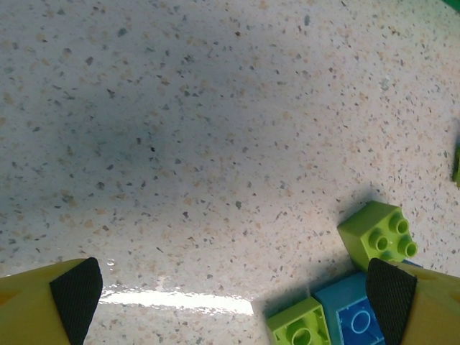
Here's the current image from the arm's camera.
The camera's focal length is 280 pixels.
Gripper direction (vertical, image) to get closer to the blue brick at (350, 316): down.
Side of the gripper the square lime brick at (376, 231) is on (as seen in the image): right
To line the blue brick at (350, 316) up with the gripper, the robot's other arm would have to move it in this image to the left.
Sliding the blue brick at (350, 316) over to the square lime brick at (376, 231) would move it in the image in this vertical direction: up.
